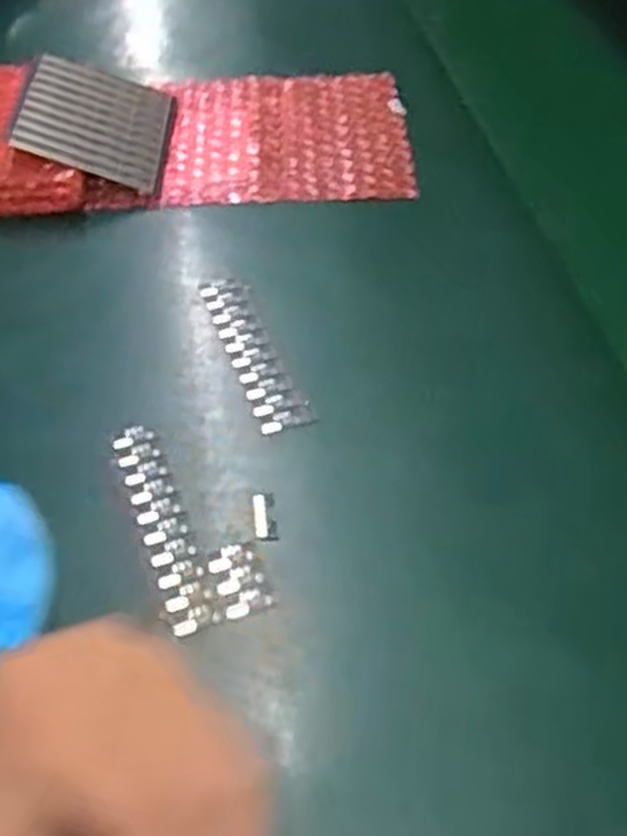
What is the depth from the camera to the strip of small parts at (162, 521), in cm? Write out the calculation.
Edges: (133, 427), (199, 633)
Real size across the view ≈ 8.5 cm
Size in pixels = √((199 - 133)² + (633 - 427)²) = 216 px
Focal length ≈ 980 px
Depth = focal length × real size / size in pixels = 980 × 8.5 / 216 = 38.6 cm
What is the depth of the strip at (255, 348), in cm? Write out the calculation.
Edges: (211, 279), (290, 430)
Real size across the view ≈ 7.9 cm
Size in pixels = √((290 - 211)² + (430 - 279)²) = 170 px
Depth = focal length × real size / size in pixels = 980 × 7.9 / 170 = 45.5 cm
